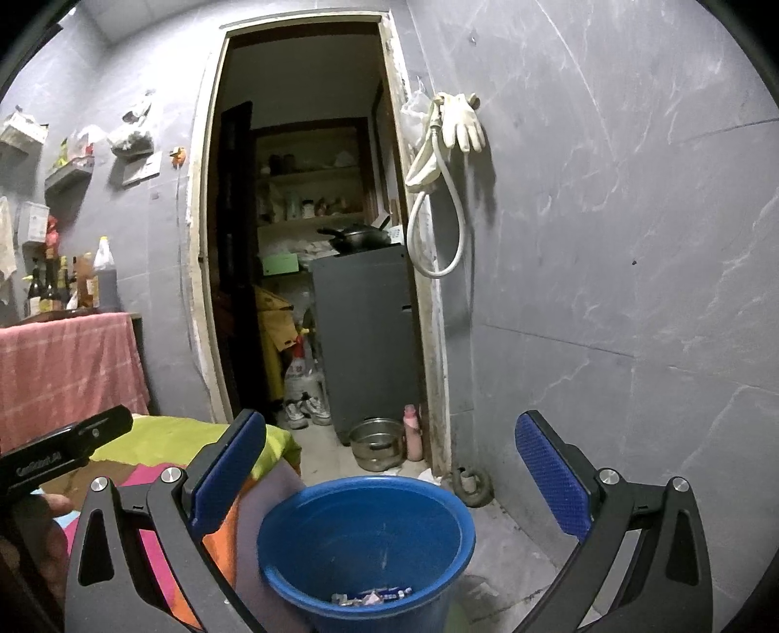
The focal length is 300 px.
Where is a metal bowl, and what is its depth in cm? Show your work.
Position in the image: (377, 440)
Opposite edges: (350, 445), (404, 445)
Span in the image = 404 − 350 = 54 px
Real span ≈ 20.5 cm
Distance = focal length × real span ÷ span in the image = 300 × 20.5 ÷ 54 = 113.9 cm
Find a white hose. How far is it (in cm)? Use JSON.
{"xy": [412, 247], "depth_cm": 74.1}
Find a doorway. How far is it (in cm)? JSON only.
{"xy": [304, 157], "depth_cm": 194.4}
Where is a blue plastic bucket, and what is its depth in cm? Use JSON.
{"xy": [355, 535], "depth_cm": 40.6}
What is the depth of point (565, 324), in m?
0.492
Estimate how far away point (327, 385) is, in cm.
121.6
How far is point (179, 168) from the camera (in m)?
0.697
